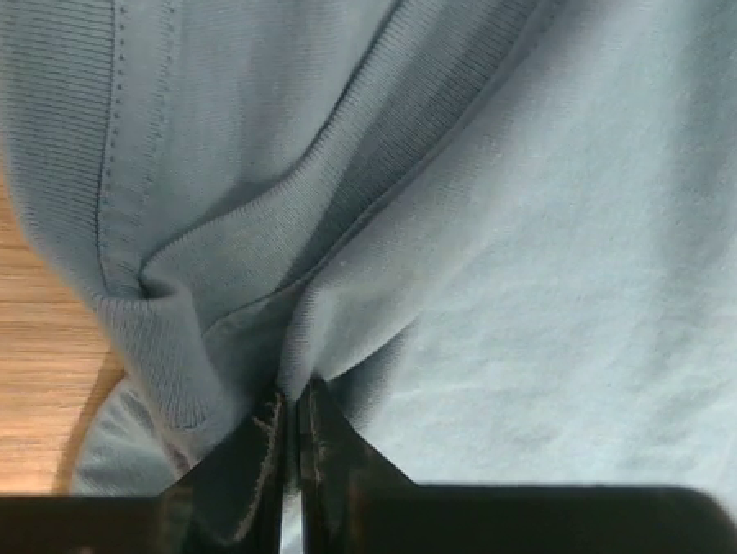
To center on the cloth at x=488, y=174, the arm must translate right.
Along the camera's viewing axis, the cloth at x=488, y=174 is 12.9 cm out.
